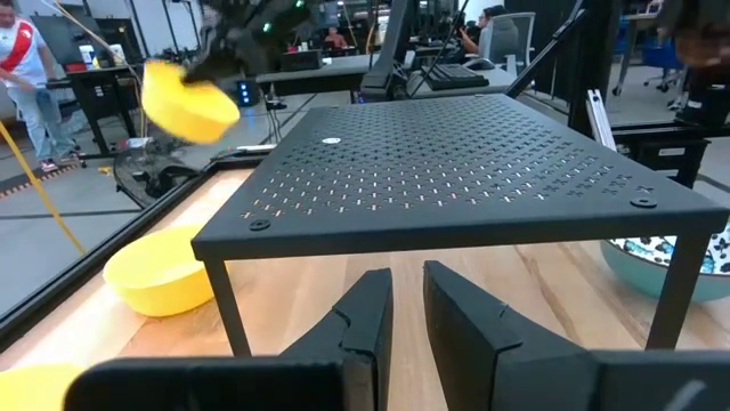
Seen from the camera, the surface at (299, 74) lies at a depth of 44.4 inches.
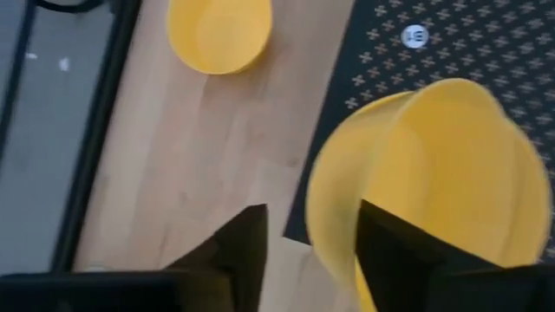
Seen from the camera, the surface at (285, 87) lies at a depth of 13.7 inches.
